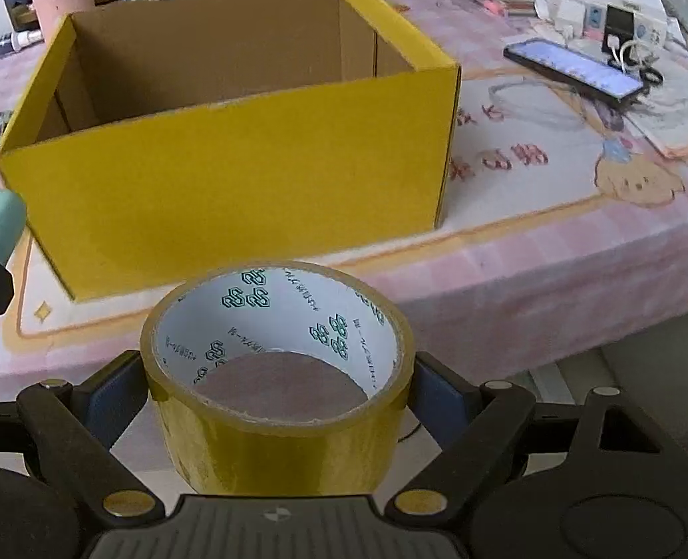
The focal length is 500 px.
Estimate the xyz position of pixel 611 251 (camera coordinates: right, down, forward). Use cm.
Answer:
(19.8, -1.7, 32.8)

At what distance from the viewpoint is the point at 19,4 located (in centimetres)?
60.4

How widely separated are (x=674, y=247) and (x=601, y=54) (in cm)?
29.0

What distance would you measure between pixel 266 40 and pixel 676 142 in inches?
16.16

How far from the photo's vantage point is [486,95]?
0.447m

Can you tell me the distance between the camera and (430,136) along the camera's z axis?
268 millimetres

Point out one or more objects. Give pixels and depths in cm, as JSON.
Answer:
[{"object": "open yellow cardboard box", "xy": [253, 192], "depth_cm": 26.1}, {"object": "phone", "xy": [575, 69], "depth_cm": 45.7}]

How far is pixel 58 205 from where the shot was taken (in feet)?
0.745

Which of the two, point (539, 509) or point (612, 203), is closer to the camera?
point (539, 509)

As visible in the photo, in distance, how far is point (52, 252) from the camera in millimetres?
250

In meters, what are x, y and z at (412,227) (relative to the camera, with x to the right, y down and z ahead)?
(0.045, -0.033, 0.322)

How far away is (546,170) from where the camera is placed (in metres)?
0.376

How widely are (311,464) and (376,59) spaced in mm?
313

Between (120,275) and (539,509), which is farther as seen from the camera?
(120,275)

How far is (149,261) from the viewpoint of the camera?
10.90 inches

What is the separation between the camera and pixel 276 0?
0.377 meters

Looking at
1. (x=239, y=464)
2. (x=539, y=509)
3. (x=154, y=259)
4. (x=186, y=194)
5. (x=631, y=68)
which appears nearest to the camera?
(x=539, y=509)

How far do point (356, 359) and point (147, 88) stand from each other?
0.357m
